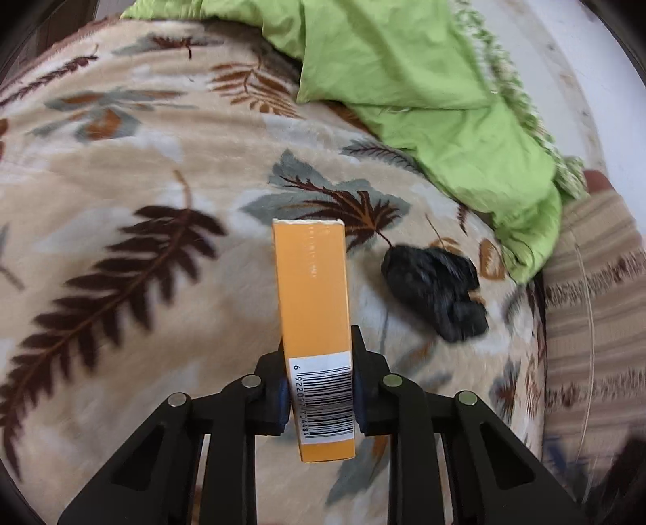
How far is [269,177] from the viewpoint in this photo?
184mm

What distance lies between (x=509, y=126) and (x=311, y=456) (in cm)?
61.3

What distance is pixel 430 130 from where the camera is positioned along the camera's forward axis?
1.112ft

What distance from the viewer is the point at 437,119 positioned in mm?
324

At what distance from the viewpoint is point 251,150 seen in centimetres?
18.4

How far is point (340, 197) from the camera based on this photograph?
0.720 ft

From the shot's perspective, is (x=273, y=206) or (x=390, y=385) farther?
(x=273, y=206)

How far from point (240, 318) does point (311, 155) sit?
16.8 cm

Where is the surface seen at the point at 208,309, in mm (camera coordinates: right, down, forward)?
(-63, 22, 126)

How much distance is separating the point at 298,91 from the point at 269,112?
0.077 meters

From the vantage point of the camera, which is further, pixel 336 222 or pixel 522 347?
pixel 522 347

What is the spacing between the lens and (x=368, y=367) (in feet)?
0.279

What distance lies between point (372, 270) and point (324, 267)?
0.431ft

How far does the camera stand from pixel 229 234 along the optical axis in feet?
0.489

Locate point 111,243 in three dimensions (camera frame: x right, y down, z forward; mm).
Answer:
(-121, -15, 104)

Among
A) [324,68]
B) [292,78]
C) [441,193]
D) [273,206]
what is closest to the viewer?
[273,206]

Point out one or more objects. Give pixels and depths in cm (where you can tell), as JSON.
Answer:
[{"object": "orange carton", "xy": [313, 319], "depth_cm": 8.2}, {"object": "crumpled black plastic bag", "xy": [436, 291], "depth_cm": 16.5}, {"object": "green duvet", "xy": [408, 77], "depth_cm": 24.3}, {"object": "leaf-patterned blanket", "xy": [133, 194], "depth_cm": 11.9}, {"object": "striped cushion", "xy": [598, 291]}]

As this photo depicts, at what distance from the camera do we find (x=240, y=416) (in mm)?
60
